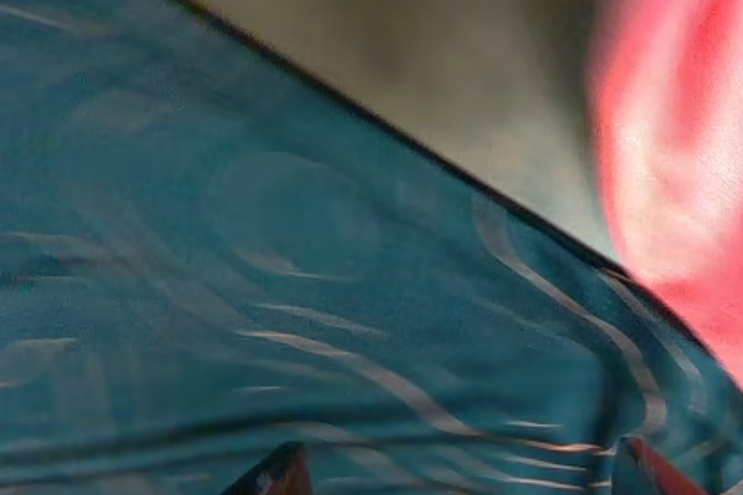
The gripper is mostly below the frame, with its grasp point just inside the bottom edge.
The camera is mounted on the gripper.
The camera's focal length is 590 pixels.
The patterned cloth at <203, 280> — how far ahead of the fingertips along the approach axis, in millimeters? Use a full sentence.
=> The approach depth from the fingertips to the patterned cloth at <203, 280> is about 110 mm.
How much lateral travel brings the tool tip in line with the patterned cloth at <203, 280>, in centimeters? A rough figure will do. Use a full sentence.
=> Lining my fingers up with the patterned cloth at <203, 280> takes a sideways move of 9 cm to the left.
